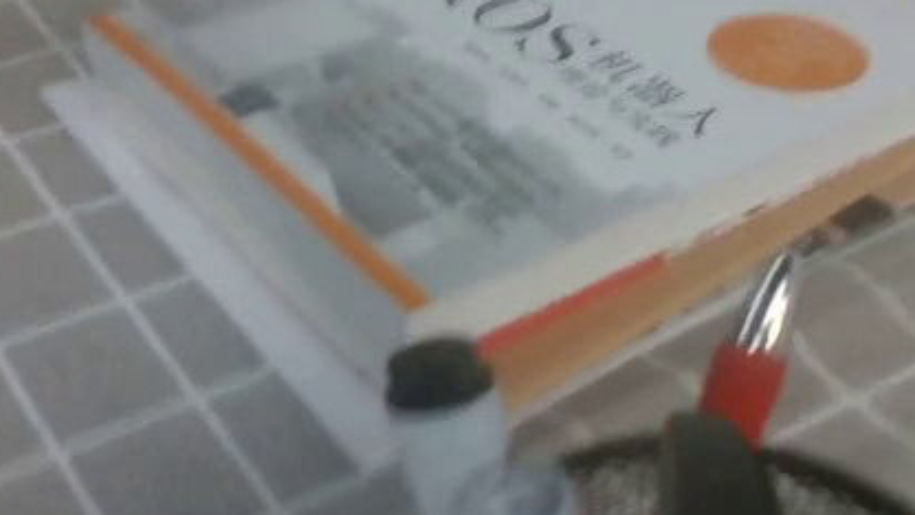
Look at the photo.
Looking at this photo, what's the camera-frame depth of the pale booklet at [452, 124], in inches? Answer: 16 inches or so.
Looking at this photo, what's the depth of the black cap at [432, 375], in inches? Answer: 7 inches or so.
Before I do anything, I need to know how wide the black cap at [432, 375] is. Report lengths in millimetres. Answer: Approximately 14 millimetres.
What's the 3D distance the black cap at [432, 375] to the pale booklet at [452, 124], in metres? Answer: Estimated: 0.22 metres.
